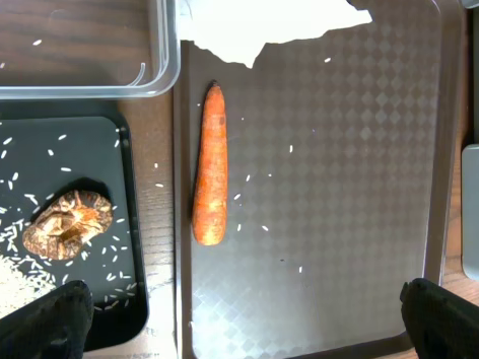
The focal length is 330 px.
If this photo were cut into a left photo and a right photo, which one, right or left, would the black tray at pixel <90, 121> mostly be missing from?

Right.

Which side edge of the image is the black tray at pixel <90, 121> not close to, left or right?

Right.

